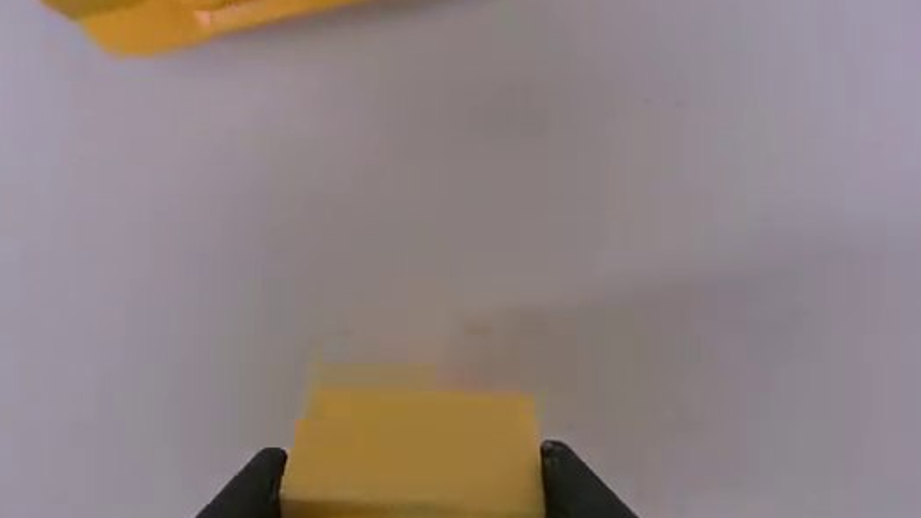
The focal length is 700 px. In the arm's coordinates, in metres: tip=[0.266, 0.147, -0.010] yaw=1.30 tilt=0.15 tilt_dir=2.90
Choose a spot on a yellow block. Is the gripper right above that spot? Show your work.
Yellow block: pixel (411, 443)
Spot straight below the gripper: (414, 483)
Error right in the picture ≈ 0.000 m
Error up in the picture ≈ 0.008 m
Picture right, in the arm's axes = (cos(yaw), sin(yaw)) = (cos(1.30), sin(1.30)) = (0.267, 0.964)
Picture up, in the arm's axes = (-sin(yaw), cos(yaw)) = (-0.964, 0.267)
Move = error right × picture right + error up × picture up = 0.000 × (0.267, 0.964) + 0.008 × (-0.964, 0.267) = (-0.008, 0.002) m
New position = tip + move = (0.266, 0.147) + (-0.008, 0.002) = (0.258, 0.149) m
Distance to move = √((-0.008)² + 0.002²) = 0.008 m
Lined up (within 0.02 m)? 0.008 < 0.02, so yes
